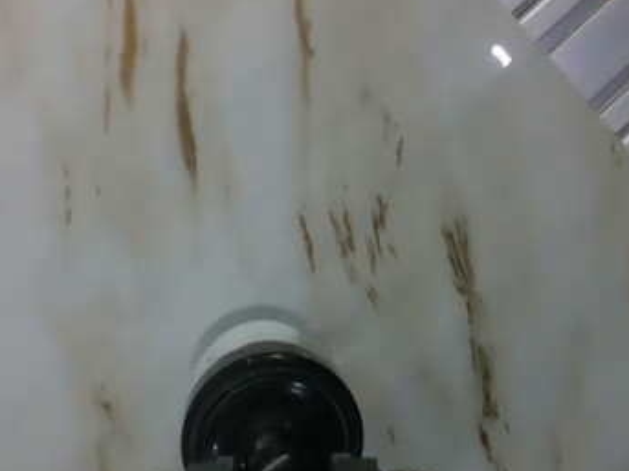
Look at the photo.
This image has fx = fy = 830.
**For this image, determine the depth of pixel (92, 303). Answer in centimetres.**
Around 38.9 centimetres.

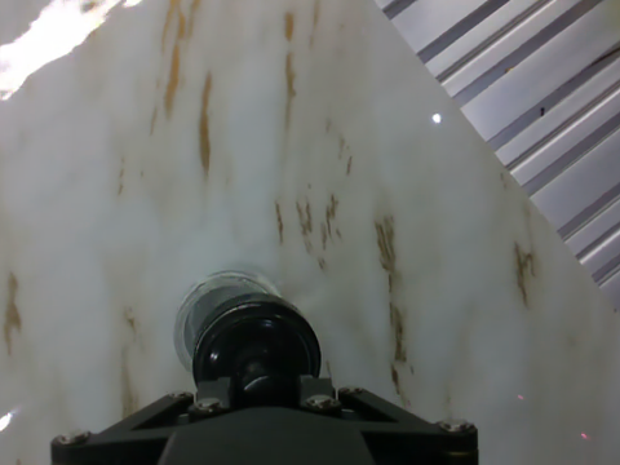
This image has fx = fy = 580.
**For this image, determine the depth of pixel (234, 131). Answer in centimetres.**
Around 40.5 centimetres.

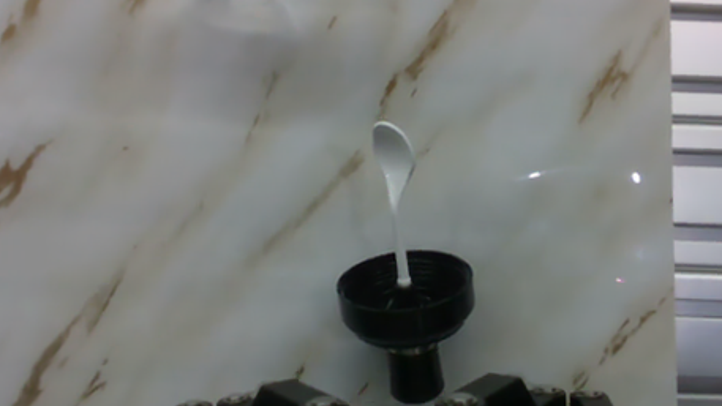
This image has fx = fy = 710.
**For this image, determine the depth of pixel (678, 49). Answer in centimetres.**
Around 38.2 centimetres.

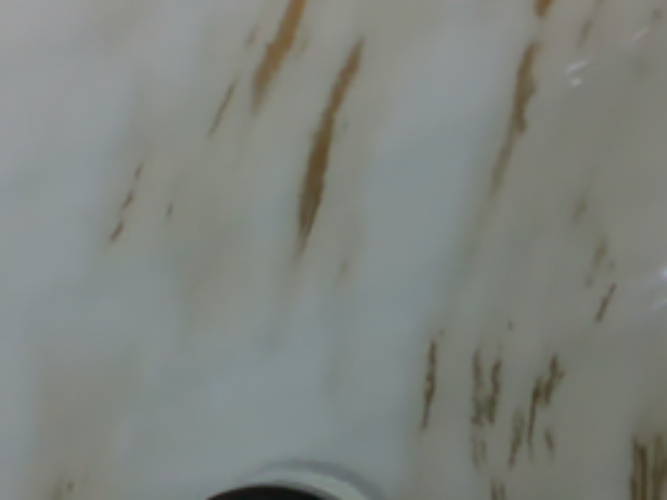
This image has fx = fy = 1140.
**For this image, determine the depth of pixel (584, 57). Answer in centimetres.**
Around 38.9 centimetres.

